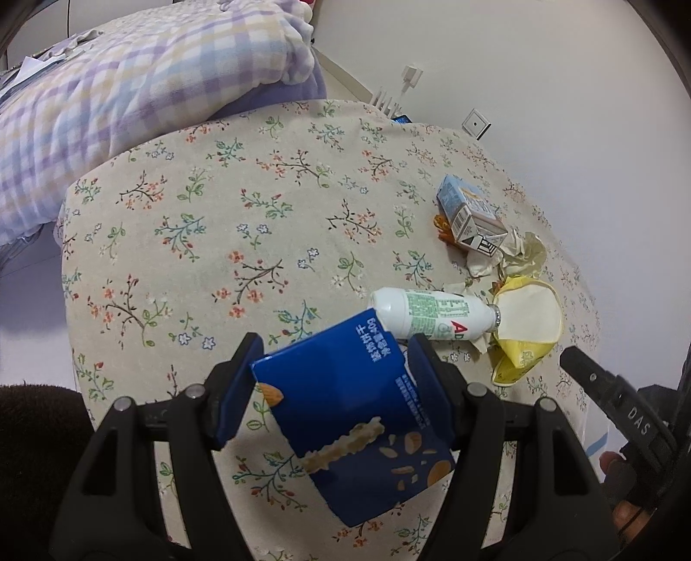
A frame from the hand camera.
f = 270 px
Can you tell me which is farther away, the point at column 302, row 64 or the point at column 449, row 107?
the point at column 449, row 107
Estimate the distance from the camera to the point at column 282, row 456.
5.5 inches
How much farther away does the point at column 375, row 113 sit than the point at column 299, row 471?
8.7 inches
Of the point at column 508, row 138 and the point at column 305, row 67, which sits deeper in the scene?
the point at column 508, row 138
how far away is the point at column 282, row 456 from the point at column 449, row 107
41.0 inches
